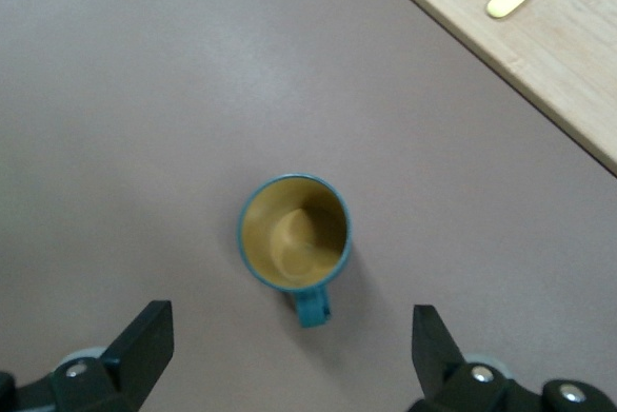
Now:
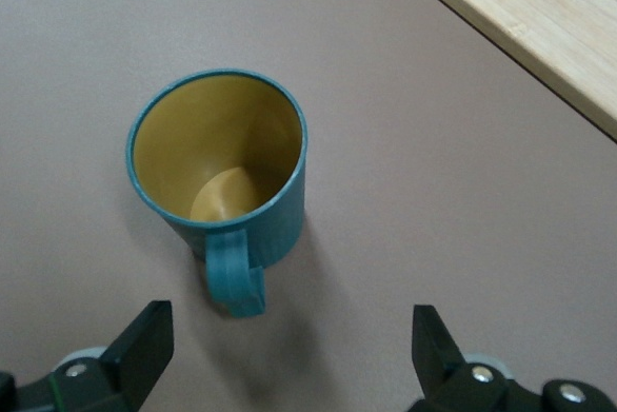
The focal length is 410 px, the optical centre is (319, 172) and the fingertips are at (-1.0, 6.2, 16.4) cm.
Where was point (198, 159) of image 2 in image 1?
[273, 215]
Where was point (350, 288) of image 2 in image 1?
[386, 293]
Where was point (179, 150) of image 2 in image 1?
[262, 219]
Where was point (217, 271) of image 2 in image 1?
[303, 314]
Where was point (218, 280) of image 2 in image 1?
[304, 319]
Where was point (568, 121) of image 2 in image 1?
[556, 144]
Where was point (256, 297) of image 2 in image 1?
[326, 315]
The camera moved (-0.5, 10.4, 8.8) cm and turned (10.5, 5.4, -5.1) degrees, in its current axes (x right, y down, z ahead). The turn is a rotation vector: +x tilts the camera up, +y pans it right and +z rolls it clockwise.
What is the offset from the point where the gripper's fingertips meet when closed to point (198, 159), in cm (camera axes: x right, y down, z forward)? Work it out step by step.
Match in image 1: (273, 215)
Lens distortion: small
Without the rotation = (273, 215) rotated by (-10.5, -5.4, 5.1) degrees = (224, 288)
Parallax in y = 288 - 159 = 129 px
Pixels from centre = 288 - 172 = 116 px
Depth = (focal length * move down - pixels from centre * move ahead) / parallax = (410 * 10.4 - 116 * 8.8) / 129 = (4264 - 1020.8) / 129 = 3243.2 / 129 = 25.1 cm
Right of the camera = (x - centre x) * depth / focal length = (198 - 319) * 25.1 / 410 = -7.4 cm
Down from the camera = (y - centre y) * depth / focal length = (159 - 172) * 25.1 / 410 = -0.8 cm
Offset = (right, down, depth) - fingertips = (-7.4, -0.8, 25.1) - (-1.0, 6.2, 16.4) = (-6.4, -7.0, 8.7) cm
Would the fingertips close on that exact spot? no
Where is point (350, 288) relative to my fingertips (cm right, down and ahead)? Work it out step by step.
Match in image 1: (386, 293)
Lens distortion: small
Without the rotation = (386, 293) rotated by (-10.5, -5.4, 5.1) degrees = (335, 383)
Parallax in y = 383 - 288 = 95 px
Pixels from centre = 383 - 172 = 211 px
Depth = (focal length * move down - pixels from centre * move ahead) / parallax = (410 * 10.4 - 211 * 8.8) / 95 = (4264 - 1856.8) / 95 = 2407.2 / 95 = 25.3 cm
Right of the camera = (x - centre x) * depth / focal length = (350 - 319) * 25.3 / 410 = 1.9 cm
Down from the camera = (y - centre y) * depth / focal length = (288 - 172) * 25.3 / 410 = 7.2 cm
Offset = (right, down, depth) - fingertips = (1.9, 7.2, 25.3) - (-1.0, 6.2, 16.4) = (2.9, 1.0, 8.9) cm
Would the fingertips close on that exact spot? no
